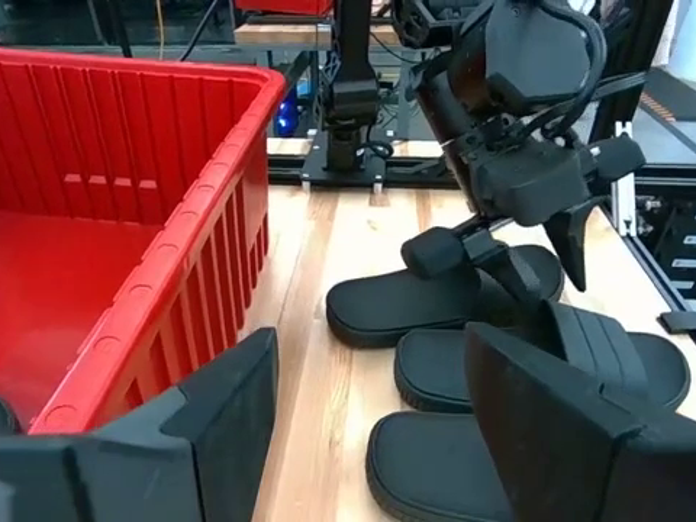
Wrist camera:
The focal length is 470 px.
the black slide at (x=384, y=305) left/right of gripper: Right
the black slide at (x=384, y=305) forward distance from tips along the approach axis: 32.2 centimeters
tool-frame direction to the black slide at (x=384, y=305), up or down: Down
